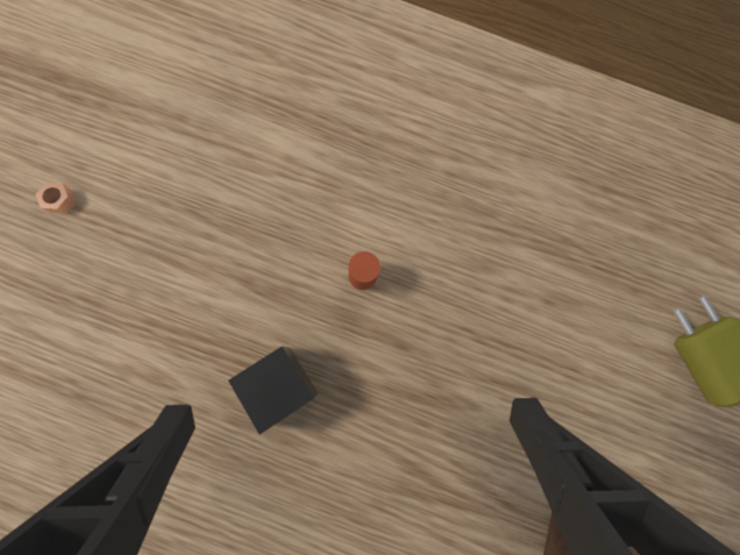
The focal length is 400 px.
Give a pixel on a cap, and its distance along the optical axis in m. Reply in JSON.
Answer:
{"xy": [363, 270], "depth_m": 0.218}

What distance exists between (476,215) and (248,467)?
201 mm

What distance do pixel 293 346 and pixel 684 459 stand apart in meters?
0.238

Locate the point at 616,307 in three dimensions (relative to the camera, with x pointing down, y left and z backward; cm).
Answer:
(1.9, -15.4, -25.0)

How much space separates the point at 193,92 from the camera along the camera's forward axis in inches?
10.37

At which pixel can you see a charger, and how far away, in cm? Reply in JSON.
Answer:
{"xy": [713, 355], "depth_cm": 22.7}

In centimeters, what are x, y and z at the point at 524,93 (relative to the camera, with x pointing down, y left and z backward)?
(-12.8, -10.7, -27.7)

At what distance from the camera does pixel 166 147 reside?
0.255m

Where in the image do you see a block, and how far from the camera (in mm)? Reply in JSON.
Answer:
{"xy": [272, 389], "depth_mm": 199}

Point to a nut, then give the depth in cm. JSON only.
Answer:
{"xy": [49, 196], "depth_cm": 24.0}

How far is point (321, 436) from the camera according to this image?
0.225m

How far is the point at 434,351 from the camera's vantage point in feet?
0.780

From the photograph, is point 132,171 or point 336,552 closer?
point 336,552

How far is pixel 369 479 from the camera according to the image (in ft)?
0.727

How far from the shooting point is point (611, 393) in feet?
0.783

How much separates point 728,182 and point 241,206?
0.326 meters

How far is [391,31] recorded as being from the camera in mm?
281

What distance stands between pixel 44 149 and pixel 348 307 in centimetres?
21.5

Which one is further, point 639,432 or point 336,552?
point 639,432

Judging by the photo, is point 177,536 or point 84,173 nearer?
point 177,536

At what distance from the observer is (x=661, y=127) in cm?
27.8
